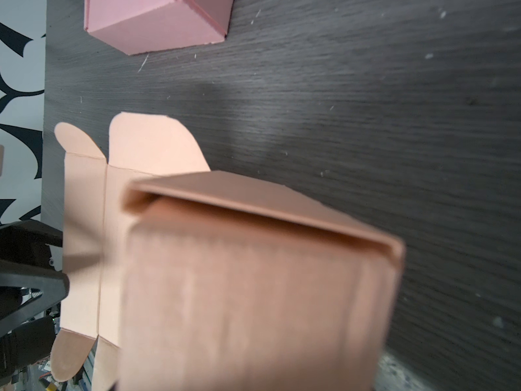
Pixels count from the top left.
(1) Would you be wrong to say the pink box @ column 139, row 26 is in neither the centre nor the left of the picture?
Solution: yes
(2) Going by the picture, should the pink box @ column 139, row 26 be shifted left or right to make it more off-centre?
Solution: left
